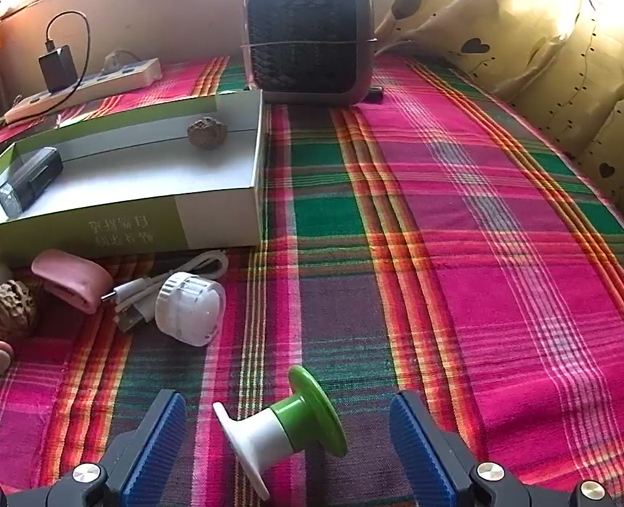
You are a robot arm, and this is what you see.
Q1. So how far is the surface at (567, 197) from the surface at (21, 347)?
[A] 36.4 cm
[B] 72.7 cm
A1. A

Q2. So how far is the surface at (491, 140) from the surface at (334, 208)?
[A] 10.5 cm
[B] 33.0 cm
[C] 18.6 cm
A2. C

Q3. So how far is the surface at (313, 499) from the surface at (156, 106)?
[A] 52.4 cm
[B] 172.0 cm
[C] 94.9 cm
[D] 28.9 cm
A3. D

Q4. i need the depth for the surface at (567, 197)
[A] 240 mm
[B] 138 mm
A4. A

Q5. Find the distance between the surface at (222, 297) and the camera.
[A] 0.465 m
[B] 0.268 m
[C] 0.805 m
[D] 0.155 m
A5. D

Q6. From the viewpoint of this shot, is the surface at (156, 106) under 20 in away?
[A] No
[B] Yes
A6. B

